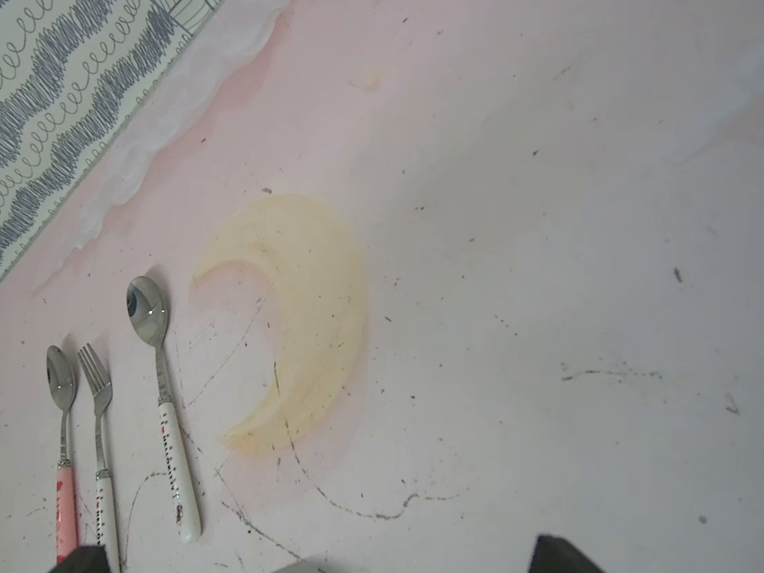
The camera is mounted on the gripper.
### Which direction in the picture, right or left, would the matching fork at (99, 383) travel if it were pushed directly toward the gripper?
right

### If a tag for the gripper must sit beside it facing the matching fork at (99, 383), should it go on the gripper's left or right side?
left

### Would panning the wrist camera slightly left bring the spoon at (145, 300) nearer the image centre?
yes

